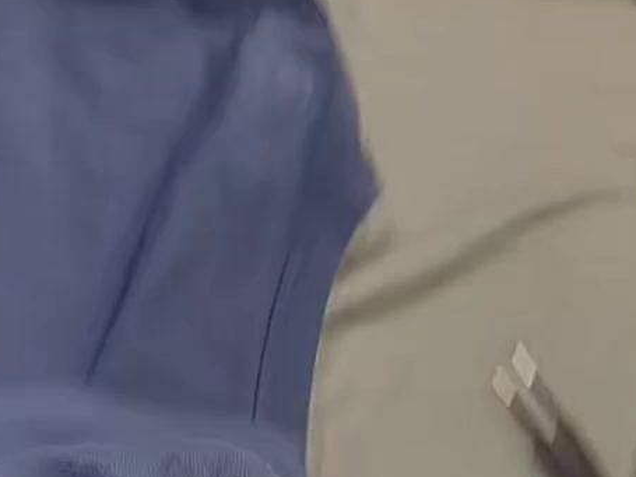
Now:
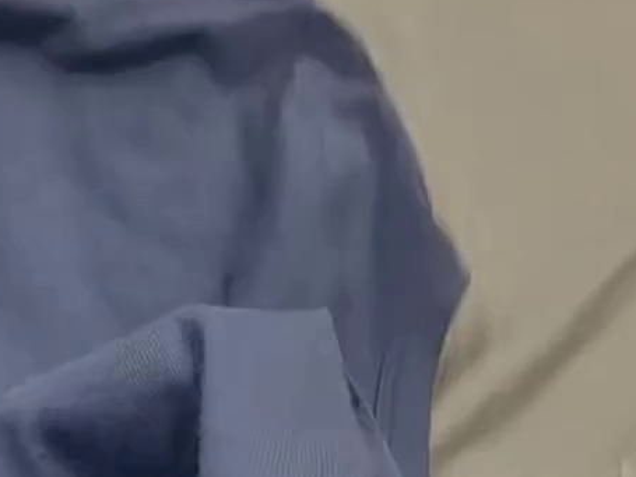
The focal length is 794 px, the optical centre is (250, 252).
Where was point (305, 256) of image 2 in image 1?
[243, 152]
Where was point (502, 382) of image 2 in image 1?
[397, 279]
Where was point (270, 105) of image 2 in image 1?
[236, 38]
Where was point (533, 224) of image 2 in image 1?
[447, 170]
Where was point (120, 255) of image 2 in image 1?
[85, 128]
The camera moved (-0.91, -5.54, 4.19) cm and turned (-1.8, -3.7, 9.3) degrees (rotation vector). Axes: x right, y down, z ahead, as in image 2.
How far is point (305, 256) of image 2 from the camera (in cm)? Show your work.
Match in image 1: (243, 152)
Lens distortion: small
With the camera's turn undone = (243, 152) rotated by (1.8, 3.7, -9.3) degrees = (276, 125)
Shift in y = 125 - 256 = -131 px
Pixels from centre = 125 - 252 = -127 px
Depth = (focal length * move down - pixels from centre * move ahead) / shift = (794 * (-5.54) - (-127) * 4.19) / (-131) = (-4398.76 - (-532.13)) / (-131) = -3866.63 / (-131) = 29.5 cm
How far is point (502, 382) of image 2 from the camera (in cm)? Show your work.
Match in image 1: (397, 279)
Lens distortion: too large to triangulate
Estimated depth: about 27.1 cm
